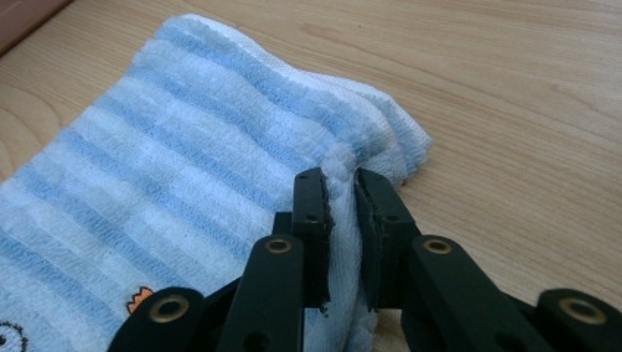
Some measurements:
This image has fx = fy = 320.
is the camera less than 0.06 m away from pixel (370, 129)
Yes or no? no
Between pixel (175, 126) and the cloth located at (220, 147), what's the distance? 0.018 m
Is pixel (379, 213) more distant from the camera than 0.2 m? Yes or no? no
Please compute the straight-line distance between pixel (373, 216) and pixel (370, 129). 0.027 m
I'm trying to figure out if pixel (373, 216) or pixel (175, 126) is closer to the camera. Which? pixel (373, 216)
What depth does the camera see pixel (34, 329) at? 0.079 m
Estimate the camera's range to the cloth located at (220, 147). 0.096 m
